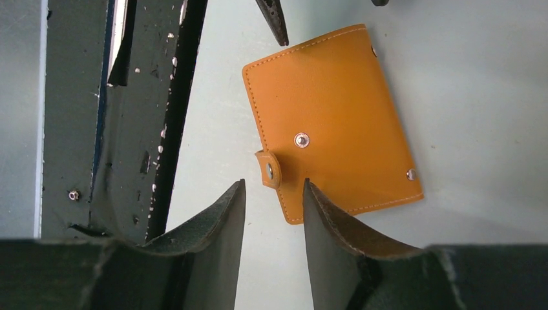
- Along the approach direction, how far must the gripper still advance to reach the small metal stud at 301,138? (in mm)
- 29 millimeters
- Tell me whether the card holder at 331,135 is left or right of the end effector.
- Right
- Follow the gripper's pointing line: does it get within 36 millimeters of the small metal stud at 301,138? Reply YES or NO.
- YES
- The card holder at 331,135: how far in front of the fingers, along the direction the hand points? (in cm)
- 3 centimeters
